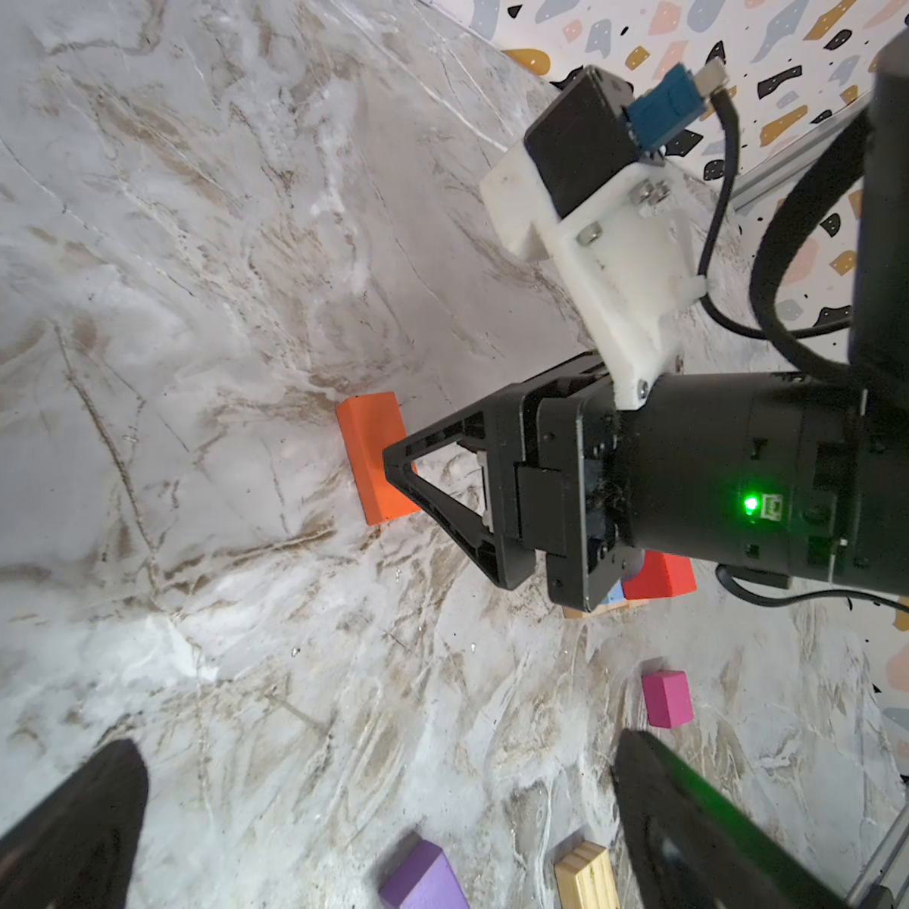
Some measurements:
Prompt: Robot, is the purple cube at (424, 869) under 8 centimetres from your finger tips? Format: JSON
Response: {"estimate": false}

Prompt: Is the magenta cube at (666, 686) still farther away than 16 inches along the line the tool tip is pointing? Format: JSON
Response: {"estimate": false}

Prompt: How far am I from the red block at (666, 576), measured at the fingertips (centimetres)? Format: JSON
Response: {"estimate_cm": 25.7}

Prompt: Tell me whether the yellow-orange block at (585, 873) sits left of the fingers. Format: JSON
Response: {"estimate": false}

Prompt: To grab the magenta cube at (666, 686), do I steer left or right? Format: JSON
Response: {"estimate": "right"}

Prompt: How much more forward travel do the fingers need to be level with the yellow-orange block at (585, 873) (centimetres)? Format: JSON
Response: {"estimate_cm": 9.1}

